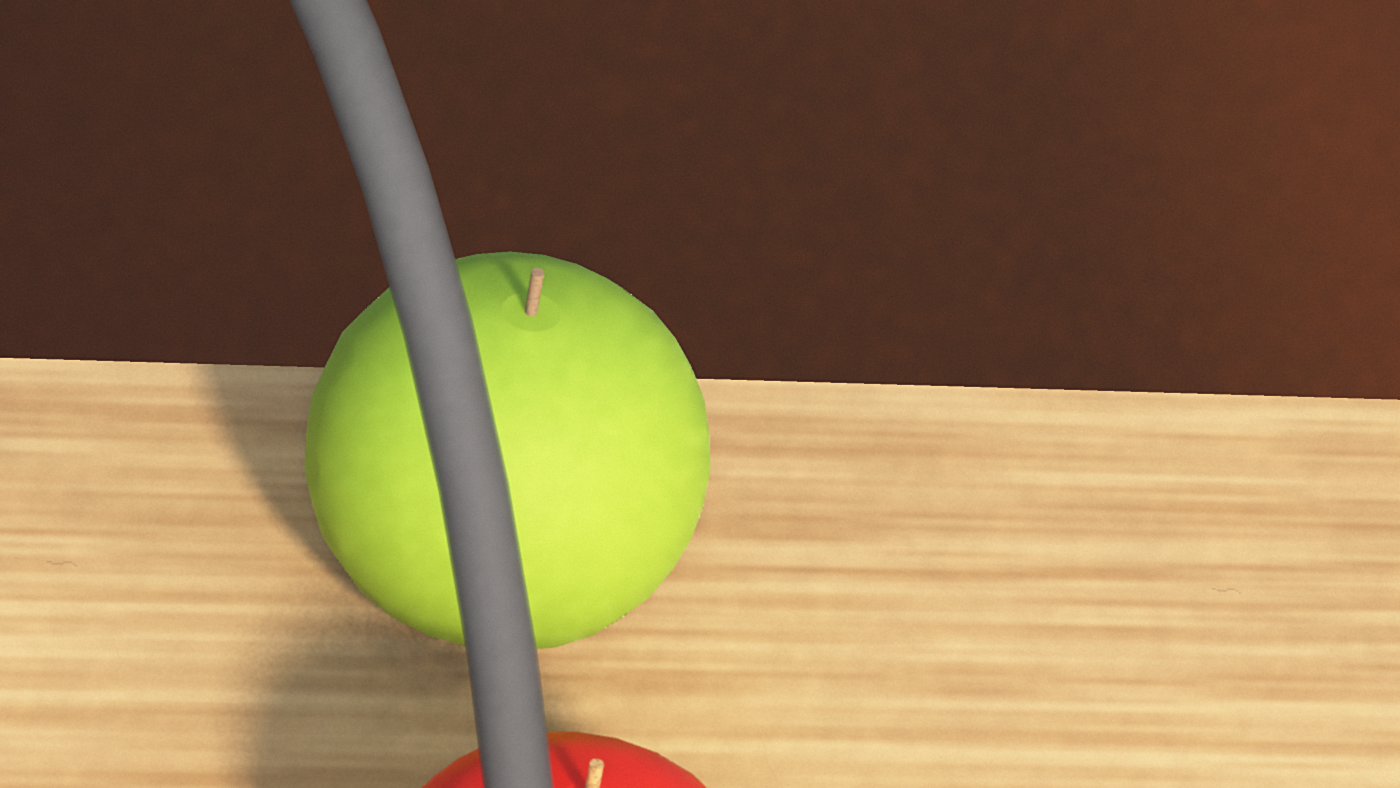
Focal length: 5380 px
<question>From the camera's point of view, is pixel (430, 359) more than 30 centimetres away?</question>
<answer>Yes</answer>
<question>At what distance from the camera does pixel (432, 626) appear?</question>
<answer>104.6 centimetres</answer>
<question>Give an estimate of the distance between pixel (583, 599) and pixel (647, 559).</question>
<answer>1.5 centimetres</answer>
